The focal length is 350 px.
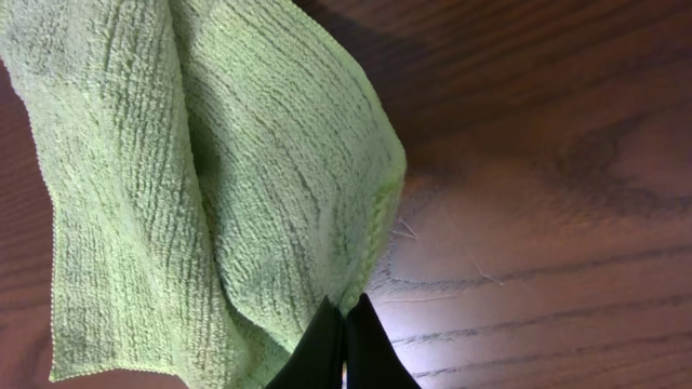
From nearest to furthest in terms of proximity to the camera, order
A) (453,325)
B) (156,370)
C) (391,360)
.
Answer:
1. (391,360)
2. (453,325)
3. (156,370)

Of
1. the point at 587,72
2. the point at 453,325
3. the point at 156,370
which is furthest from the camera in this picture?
the point at 156,370

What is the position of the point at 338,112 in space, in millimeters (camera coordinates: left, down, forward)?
(2, -33, 144)

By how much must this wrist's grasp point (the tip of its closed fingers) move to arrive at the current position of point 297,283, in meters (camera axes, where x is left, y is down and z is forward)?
(0.019, 0.004, 0.056)

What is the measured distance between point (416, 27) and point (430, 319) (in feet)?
0.42

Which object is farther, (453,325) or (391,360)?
(453,325)

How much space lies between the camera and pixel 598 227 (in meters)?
0.14

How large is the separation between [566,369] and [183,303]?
172 millimetres

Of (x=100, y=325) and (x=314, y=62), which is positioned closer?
(x=314, y=62)

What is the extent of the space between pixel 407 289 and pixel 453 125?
0.245 ft

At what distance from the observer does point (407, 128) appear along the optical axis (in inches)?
5.91

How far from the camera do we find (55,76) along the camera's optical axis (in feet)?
0.51

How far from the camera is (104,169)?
16.0 cm

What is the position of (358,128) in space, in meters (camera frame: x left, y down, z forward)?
(-0.006, -0.026, 0.140)

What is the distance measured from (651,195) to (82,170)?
24.9 centimetres

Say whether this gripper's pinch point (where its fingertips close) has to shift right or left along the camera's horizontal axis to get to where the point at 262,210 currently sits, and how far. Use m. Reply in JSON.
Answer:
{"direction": "left", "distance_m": 0.036}

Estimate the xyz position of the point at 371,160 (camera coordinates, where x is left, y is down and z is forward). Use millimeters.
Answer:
(-11, -13, 136)

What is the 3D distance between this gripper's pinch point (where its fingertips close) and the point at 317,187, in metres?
0.07

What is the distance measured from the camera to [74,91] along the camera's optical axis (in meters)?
0.15

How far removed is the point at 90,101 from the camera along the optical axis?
0.491ft

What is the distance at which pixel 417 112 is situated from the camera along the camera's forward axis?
14.9 centimetres

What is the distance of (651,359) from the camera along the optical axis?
14.3 centimetres

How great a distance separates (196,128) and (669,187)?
19.9 centimetres

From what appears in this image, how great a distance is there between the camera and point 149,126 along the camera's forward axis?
0.495 ft

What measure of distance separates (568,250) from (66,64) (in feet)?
0.75

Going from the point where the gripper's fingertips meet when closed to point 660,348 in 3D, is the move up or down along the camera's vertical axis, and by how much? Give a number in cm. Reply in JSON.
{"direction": "down", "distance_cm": 2.9}
